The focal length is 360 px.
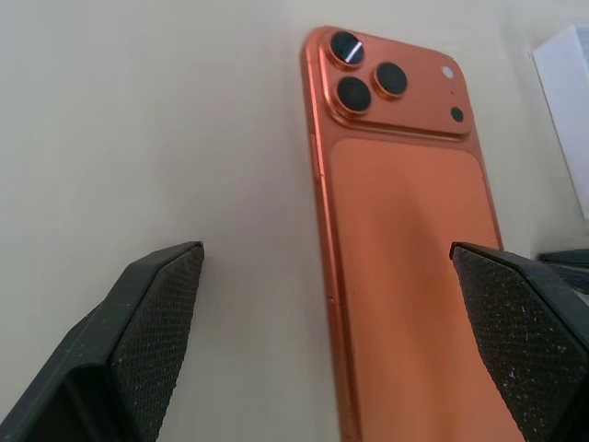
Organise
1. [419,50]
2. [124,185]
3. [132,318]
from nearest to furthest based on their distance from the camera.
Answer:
[132,318] → [124,185] → [419,50]

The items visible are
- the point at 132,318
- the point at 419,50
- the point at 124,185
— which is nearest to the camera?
the point at 132,318

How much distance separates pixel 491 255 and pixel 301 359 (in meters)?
0.06

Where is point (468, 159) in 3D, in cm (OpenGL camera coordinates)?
(6.8, 2.5, -14.2)

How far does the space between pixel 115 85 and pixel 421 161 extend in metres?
0.10

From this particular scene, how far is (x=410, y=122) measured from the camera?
129 millimetres

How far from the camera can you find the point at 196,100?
10.9 centimetres

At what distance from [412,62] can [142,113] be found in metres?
0.10

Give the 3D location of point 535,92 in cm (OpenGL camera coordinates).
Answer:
(12.8, 6.9, -19.1)

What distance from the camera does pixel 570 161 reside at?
0.18 metres

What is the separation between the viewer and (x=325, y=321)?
0.11 m

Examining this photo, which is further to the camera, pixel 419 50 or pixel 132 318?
pixel 419 50

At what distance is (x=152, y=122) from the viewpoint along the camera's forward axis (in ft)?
0.34

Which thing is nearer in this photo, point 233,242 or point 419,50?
point 233,242

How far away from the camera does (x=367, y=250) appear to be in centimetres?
10.9

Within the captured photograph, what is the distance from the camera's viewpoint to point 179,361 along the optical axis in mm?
81

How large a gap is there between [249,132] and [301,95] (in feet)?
0.08

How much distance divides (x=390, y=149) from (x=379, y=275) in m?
0.04

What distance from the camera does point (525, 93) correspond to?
187mm

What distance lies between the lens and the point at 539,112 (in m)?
0.19

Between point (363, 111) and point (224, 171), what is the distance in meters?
0.05

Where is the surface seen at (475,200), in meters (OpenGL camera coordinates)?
(0.068, 0.008, -0.137)
